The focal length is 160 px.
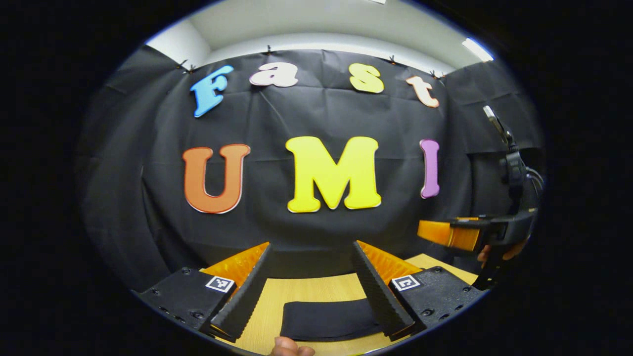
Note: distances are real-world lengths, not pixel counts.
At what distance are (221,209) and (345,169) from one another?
18.30 inches

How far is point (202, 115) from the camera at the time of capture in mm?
519

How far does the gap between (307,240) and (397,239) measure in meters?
0.379

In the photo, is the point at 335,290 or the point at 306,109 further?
the point at 306,109

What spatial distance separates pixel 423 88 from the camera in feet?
1.971

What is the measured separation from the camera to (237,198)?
1.602 ft

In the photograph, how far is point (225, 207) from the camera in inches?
18.78

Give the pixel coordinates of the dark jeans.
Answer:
(326, 318)

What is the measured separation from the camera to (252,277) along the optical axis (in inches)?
3.02

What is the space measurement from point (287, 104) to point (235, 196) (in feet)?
1.483

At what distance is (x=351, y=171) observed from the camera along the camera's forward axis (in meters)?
0.544

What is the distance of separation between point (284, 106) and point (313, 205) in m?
0.455

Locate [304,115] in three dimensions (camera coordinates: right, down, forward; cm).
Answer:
(-4.3, -28.8, 57.0)

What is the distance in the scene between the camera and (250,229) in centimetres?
48.2

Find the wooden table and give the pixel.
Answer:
(269, 307)

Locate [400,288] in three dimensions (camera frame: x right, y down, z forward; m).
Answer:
(0.041, 0.059, 0.051)

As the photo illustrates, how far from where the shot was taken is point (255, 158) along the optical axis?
0.521 metres
